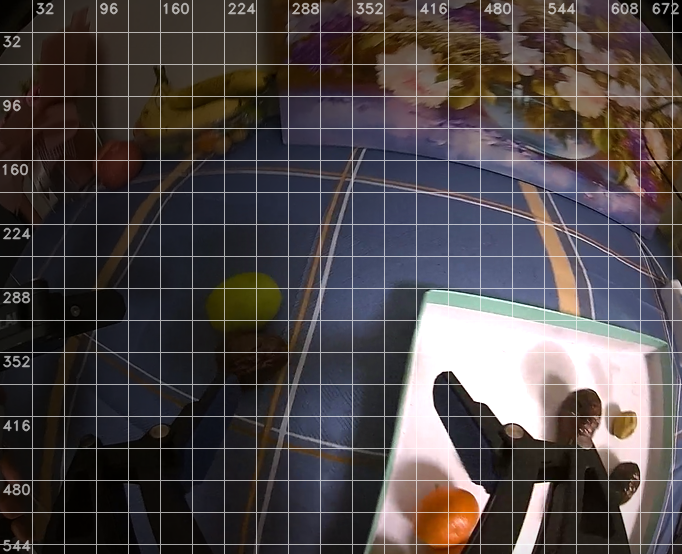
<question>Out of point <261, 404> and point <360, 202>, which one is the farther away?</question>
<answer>point <360, 202></answer>
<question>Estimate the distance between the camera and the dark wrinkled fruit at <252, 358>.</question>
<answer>approx. 14.4 cm</answer>
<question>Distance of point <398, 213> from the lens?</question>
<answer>approx. 23.2 cm</answer>
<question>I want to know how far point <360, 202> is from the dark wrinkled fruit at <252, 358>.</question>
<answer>approx. 16.2 cm</answer>
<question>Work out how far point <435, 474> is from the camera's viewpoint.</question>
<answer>approx. 12.2 cm</answer>
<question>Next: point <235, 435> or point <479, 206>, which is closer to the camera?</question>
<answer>point <235, 435></answer>
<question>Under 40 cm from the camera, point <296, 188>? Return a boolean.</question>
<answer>true</answer>
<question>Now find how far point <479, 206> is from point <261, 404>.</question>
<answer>approx. 25.1 cm</answer>
